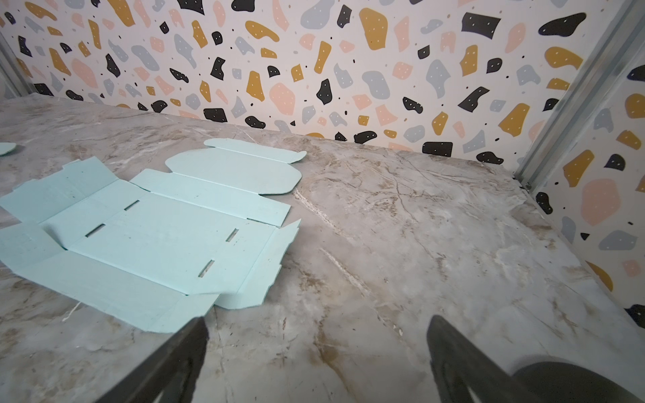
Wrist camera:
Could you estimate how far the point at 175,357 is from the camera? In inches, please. around 2.9in
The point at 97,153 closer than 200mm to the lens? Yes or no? no
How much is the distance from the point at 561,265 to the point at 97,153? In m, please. around 0.670m
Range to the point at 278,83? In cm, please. around 46.3cm
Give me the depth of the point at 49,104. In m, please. around 0.526m
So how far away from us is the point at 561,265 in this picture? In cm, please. around 25.5cm
